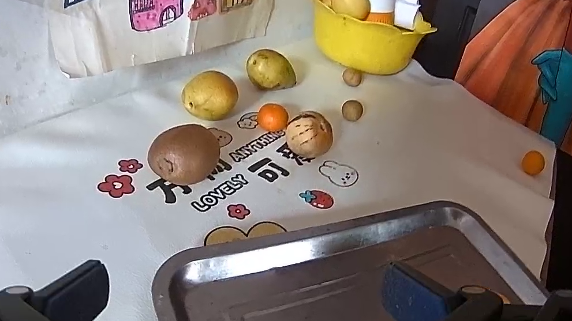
How wide is the striped melon at (309, 135) where the fingers would close on it, in centimeters?
5.0

Depth comparison between the cloth at (22, 200) and the kumquat at (533, 162): which is farther?
kumquat

Which is closest to the camera between the yellow bowl at (365, 41) and the tray at (316, 252)?
tray

Camera distance of the striped melon at (309, 135), in centimeters?
41.8

I'm about to grab the kiwi at (183, 152). How wide is it, in centimeters?
6.1

Who's closer to the camera, the kiwi at (183, 152) or the tangerine at (273, 116)?
kiwi

